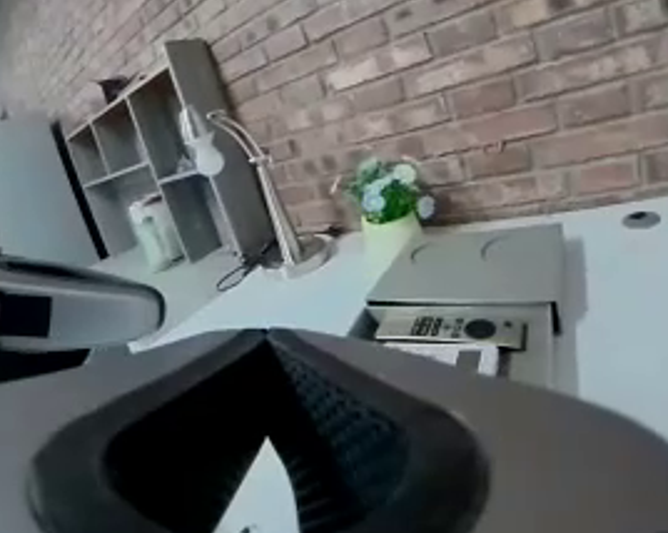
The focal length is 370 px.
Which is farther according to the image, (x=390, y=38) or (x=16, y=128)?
(x=16, y=128)

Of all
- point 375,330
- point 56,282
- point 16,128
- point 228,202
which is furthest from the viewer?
point 16,128

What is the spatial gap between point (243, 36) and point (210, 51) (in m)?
0.13

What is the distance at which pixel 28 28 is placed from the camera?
4.317 ft

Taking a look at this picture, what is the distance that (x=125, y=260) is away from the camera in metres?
1.39

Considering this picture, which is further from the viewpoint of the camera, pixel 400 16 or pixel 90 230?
pixel 90 230

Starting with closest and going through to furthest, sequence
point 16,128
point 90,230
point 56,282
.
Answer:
1. point 56,282
2. point 16,128
3. point 90,230

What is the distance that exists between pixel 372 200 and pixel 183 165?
2.175ft

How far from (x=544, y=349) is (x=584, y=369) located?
4.9cm

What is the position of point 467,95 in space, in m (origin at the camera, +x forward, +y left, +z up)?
(0.614, -0.246, 0.286)

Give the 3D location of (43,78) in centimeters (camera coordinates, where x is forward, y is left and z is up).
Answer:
(143.9, 152.6, 90.8)

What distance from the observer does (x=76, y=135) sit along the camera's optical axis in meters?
1.19

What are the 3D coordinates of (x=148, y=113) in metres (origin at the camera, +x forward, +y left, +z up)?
(0.942, 0.539, 0.427)

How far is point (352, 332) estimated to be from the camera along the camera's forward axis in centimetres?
49.8

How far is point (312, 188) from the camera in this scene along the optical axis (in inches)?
35.32

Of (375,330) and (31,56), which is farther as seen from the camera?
(31,56)

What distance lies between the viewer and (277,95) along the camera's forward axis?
805 mm

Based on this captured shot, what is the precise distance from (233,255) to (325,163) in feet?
1.33

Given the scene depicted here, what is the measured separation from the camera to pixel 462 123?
2.121 feet

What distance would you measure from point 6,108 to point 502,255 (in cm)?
328.9

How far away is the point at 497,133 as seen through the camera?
627 mm

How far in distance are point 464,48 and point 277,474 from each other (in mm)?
664

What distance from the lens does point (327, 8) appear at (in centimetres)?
63.2
